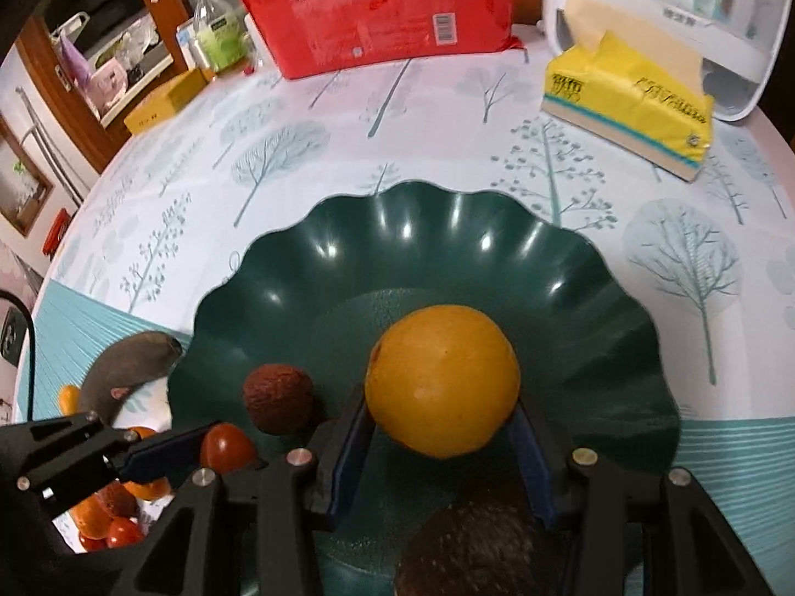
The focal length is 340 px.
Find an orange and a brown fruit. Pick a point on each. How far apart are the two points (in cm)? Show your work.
Orange: pixel (442, 380), depth ≈ 9.4 cm
Brown fruit: pixel (472, 563), depth ≈ 7.0 cm
Gap in the image plane ≈ 4.8 cm
Depth gap = 9.4 - 7.0 = 2.4 cm
Straight-line distance = √(gap in the image plane² + depth gap²) = √(4.8² + 2.4²) = 5.4 cm
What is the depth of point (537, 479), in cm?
7.7
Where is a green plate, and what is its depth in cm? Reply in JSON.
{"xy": [604, 278], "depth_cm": 14.0}
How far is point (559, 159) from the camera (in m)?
0.21
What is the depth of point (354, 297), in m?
0.17
